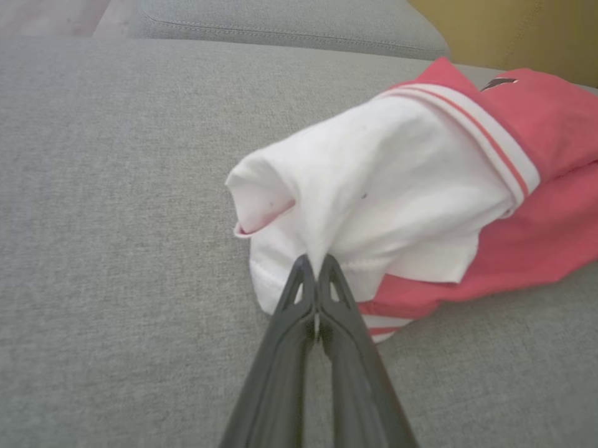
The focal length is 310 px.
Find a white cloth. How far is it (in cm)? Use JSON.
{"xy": [377, 190], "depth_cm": 10.9}
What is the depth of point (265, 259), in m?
0.118
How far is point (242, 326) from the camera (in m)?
0.122
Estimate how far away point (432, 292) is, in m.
0.127
